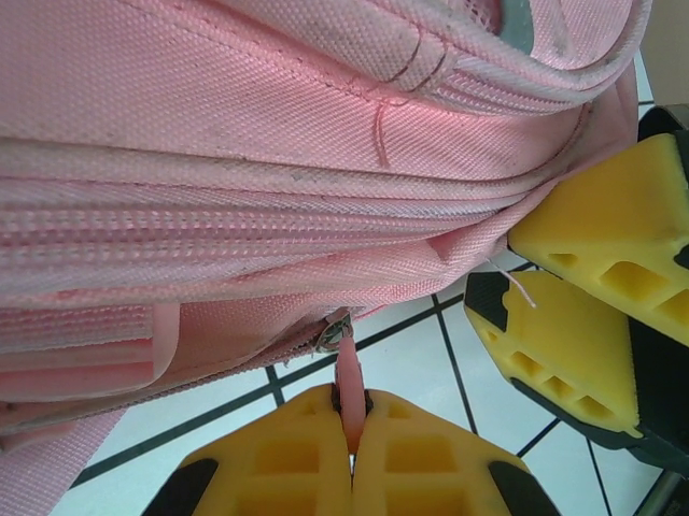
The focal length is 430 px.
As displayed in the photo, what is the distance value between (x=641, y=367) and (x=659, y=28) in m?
0.518

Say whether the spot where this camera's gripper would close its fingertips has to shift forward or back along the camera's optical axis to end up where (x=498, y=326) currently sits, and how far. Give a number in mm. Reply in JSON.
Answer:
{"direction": "forward", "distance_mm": 43}

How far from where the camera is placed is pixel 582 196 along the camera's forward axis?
10.0 centimetres

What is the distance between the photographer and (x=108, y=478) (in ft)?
0.445

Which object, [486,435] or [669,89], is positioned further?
[669,89]

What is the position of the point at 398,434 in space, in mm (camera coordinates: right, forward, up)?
(9, 71, -29)

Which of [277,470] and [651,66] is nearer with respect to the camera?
[277,470]

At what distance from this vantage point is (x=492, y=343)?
143 mm

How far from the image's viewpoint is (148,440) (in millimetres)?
143

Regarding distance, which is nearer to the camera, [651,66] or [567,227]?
[567,227]

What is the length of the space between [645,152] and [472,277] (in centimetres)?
6.5

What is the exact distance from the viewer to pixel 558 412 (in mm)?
141

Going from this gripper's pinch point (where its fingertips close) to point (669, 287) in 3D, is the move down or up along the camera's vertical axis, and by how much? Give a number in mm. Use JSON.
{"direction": "up", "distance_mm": 29}

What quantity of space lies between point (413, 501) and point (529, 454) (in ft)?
0.764

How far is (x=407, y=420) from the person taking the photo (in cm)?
7.7

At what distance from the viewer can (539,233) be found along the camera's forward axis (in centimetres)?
10.3

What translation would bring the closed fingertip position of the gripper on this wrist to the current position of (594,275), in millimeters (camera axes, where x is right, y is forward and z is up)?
(56, 3, 31)

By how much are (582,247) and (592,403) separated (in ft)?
0.211

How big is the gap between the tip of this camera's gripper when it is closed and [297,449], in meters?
0.025

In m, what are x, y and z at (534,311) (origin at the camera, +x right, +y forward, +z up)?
(0.063, 0.140, -0.017)

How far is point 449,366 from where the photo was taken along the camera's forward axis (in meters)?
0.226

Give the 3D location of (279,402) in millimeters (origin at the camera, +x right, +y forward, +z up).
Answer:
(-25, 171, -57)

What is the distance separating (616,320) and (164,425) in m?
0.157

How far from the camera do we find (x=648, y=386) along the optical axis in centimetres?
12.8

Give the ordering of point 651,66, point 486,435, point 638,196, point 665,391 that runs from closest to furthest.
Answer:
point 638,196
point 665,391
point 486,435
point 651,66

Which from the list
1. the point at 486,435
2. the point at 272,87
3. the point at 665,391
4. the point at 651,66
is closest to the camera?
the point at 272,87

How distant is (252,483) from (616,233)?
0.084 metres
